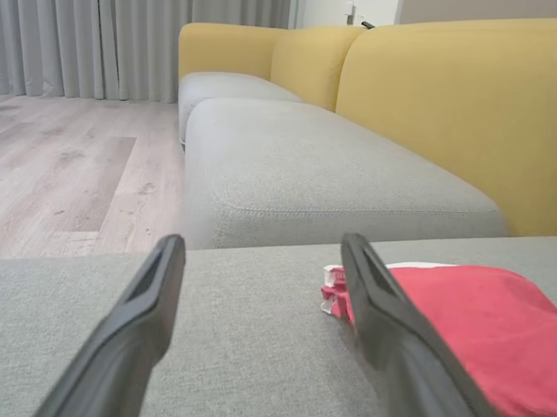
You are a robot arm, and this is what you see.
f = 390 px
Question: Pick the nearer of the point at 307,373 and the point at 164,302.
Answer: That's the point at 164,302.

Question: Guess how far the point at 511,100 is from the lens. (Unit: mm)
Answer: That's 787 mm.

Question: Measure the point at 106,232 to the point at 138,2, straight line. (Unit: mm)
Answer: It's about 2704 mm.

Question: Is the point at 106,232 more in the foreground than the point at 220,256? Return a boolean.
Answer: False

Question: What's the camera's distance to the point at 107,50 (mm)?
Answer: 3198 mm.

